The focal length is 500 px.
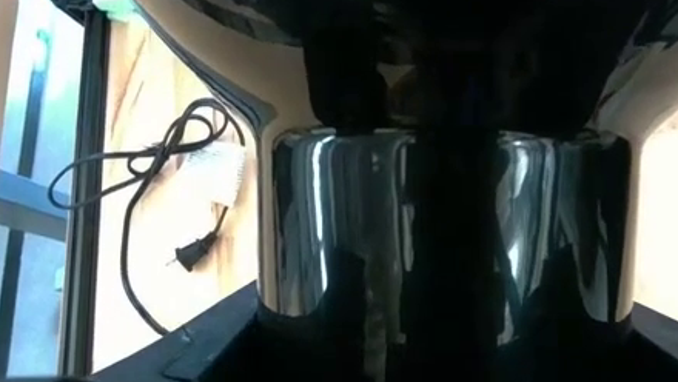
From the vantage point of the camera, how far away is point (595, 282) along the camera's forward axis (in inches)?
2.66

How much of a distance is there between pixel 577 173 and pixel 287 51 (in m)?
0.040

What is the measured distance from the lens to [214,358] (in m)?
0.065

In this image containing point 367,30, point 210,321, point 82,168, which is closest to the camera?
point 367,30

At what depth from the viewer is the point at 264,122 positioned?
74mm

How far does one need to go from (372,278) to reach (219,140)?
462 mm

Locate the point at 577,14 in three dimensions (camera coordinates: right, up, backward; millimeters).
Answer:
(26, 19, -54)

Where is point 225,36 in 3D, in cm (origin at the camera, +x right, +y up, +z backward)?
(-1.4, 1.9, -6.4)

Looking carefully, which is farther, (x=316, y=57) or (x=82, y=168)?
(x=82, y=168)

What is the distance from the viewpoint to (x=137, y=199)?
522mm

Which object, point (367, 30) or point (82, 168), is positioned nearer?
point (367, 30)

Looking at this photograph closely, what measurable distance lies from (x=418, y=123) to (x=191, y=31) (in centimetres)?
3.2

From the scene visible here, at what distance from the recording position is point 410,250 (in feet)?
0.213

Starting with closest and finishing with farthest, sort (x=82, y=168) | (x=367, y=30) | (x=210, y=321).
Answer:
(x=367, y=30) → (x=210, y=321) → (x=82, y=168)

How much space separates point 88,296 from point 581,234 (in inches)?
20.65

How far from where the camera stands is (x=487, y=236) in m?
0.063

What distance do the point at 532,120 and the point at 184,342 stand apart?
5.6cm

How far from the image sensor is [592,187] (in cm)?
6.5

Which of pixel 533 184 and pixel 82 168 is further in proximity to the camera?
pixel 82 168

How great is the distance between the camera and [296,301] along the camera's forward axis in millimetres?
73

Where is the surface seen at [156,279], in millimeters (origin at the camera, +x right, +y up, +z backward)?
(-172, -84, -478)

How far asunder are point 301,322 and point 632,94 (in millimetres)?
54

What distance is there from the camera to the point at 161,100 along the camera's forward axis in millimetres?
566
